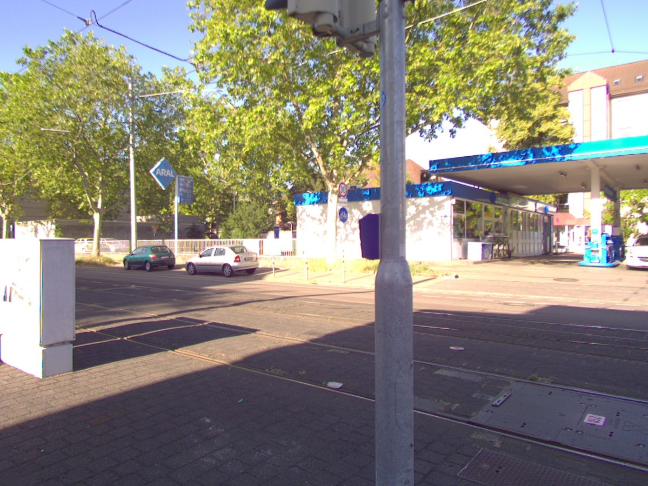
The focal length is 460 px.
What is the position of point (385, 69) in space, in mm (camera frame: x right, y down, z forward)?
(241, -666, 1867)

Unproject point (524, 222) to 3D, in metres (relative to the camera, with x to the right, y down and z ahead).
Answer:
(14.46, -1.49, 35.79)

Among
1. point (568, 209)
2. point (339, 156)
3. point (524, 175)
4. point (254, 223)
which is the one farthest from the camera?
point (568, 209)

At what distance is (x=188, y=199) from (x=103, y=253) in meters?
9.72

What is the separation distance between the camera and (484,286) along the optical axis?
15.8 m

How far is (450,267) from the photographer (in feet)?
72.4

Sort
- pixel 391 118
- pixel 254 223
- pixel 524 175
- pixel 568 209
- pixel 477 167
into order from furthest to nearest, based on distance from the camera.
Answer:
pixel 568 209, pixel 254 223, pixel 524 175, pixel 477 167, pixel 391 118

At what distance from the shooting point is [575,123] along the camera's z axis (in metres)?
53.6

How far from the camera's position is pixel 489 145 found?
208ft

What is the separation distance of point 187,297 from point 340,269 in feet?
35.2

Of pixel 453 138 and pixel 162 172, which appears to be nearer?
pixel 453 138

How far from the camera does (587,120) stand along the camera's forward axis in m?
52.9

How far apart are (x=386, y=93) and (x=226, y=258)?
64.4 ft

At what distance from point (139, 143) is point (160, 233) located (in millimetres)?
18710

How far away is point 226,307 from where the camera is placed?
9603 millimetres

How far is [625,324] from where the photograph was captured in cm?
810

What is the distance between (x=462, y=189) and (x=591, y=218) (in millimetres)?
32720

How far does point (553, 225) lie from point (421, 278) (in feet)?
101

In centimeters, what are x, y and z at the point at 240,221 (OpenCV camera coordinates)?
(-603, -152, 3278)

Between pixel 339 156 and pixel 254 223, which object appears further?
pixel 254 223

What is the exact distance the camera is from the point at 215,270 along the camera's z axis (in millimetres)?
21452

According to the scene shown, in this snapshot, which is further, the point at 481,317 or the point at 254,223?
the point at 254,223

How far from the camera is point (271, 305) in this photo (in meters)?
9.78
